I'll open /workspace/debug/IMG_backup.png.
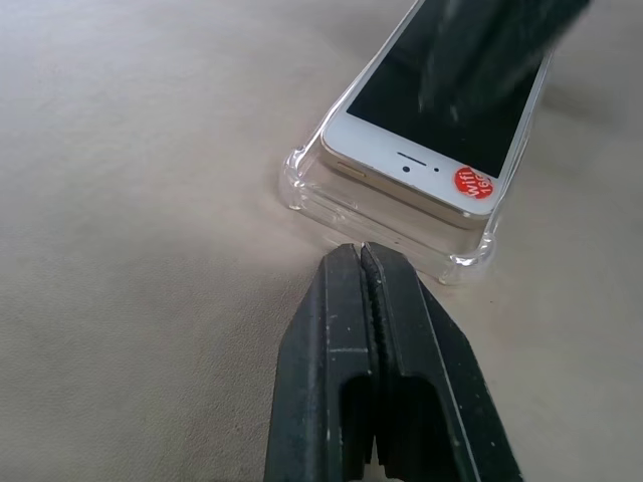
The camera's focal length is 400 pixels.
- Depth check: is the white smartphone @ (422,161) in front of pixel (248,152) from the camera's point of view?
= Yes.
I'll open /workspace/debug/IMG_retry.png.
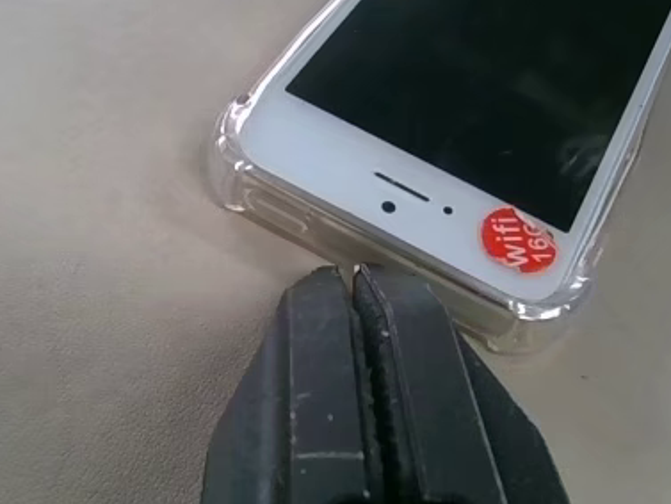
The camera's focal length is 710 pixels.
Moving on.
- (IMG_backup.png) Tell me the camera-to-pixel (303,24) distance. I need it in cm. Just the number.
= 15.5
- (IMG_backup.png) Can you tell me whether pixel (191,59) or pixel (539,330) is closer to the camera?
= pixel (539,330)
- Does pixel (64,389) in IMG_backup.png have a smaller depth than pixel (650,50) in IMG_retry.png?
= Yes.
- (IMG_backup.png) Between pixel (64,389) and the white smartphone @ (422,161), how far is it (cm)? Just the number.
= 10.5
